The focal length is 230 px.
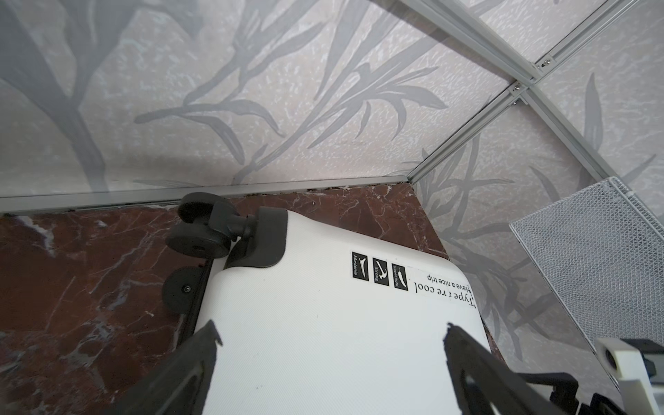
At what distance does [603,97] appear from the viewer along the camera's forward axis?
19.18 inches

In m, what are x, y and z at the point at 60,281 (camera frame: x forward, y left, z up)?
(0.289, 0.337, -0.087)

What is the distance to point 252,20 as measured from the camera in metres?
0.26

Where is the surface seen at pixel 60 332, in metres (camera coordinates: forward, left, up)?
(0.270, 0.314, -0.137)

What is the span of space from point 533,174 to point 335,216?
509 millimetres

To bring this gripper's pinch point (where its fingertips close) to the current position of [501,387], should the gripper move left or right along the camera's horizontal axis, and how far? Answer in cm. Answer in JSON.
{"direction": "right", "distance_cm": 4.8}

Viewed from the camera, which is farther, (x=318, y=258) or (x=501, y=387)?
(x=318, y=258)

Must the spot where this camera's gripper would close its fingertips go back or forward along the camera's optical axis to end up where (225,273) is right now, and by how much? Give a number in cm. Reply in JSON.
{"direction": "forward", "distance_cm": 9.5}

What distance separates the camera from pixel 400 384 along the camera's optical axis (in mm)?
212

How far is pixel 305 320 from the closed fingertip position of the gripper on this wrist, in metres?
0.11

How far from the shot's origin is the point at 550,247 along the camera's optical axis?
55.0cm

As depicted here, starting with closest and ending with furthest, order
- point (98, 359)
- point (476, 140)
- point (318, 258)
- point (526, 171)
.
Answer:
point (318, 258), point (98, 359), point (526, 171), point (476, 140)

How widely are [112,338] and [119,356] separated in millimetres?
23

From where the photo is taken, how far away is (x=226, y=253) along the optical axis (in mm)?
237

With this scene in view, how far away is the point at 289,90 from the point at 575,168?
64.4cm

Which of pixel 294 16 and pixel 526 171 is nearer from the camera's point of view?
pixel 294 16

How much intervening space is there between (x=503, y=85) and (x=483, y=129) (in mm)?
116

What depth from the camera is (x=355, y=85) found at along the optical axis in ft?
1.31

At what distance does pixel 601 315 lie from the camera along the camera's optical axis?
1.599 feet

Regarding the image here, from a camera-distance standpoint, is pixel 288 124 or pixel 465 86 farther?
pixel 465 86

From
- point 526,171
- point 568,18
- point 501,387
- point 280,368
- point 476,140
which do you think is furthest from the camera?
point 476,140

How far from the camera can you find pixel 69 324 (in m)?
0.28

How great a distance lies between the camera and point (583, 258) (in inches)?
20.11

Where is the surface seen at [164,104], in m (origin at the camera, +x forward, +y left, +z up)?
(0.299, 0.214, 0.122)

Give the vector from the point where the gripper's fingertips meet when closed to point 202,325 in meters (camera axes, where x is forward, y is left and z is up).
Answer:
(0.076, 0.093, -0.030)

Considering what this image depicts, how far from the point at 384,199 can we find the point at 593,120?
47.4cm

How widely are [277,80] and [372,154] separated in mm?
348
